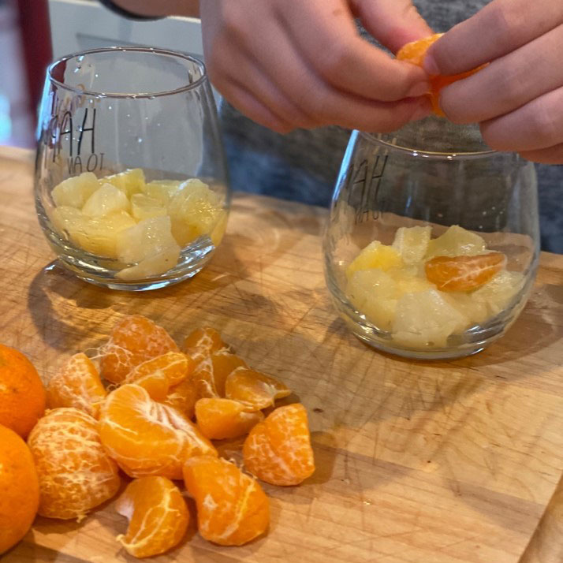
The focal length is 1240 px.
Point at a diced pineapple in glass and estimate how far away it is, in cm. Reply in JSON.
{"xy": [456, 244], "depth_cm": 56.1}
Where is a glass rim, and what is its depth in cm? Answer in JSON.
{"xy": [130, 95], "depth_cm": 59.0}
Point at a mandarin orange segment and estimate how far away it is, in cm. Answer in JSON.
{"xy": [148, 434], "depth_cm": 48.6}
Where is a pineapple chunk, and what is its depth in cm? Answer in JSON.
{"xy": [426, 319], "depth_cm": 54.4}
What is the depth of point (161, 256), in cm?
59.9
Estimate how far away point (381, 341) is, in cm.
56.8
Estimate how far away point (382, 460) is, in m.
0.51
